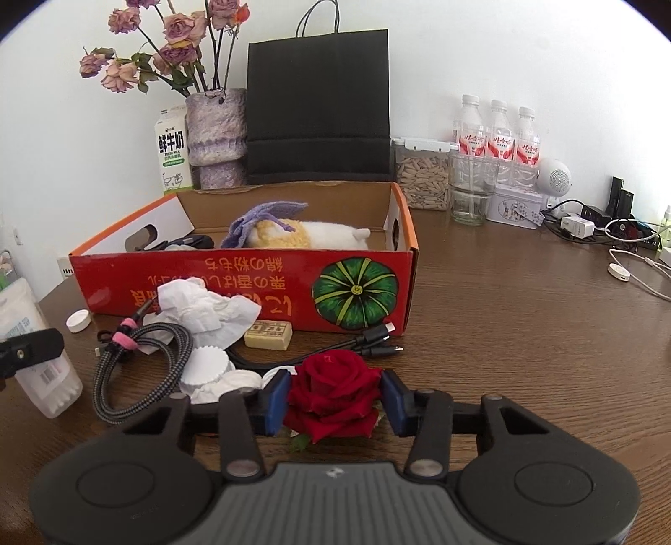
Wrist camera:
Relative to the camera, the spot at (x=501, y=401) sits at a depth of 8.2 cm.
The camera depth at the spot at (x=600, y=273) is 32.8 cm.
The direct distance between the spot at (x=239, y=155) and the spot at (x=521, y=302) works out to 52.4 cm.
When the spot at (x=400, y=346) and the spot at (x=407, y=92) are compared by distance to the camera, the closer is the spot at (x=400, y=346).
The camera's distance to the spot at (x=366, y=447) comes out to 15.5 cm.
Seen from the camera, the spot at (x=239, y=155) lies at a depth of 52.3 cm.
